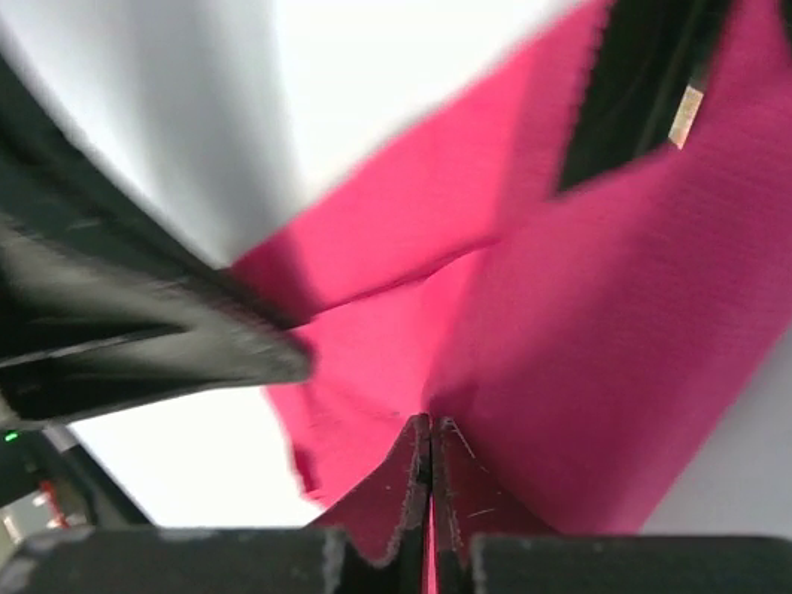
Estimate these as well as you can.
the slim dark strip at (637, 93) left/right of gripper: right
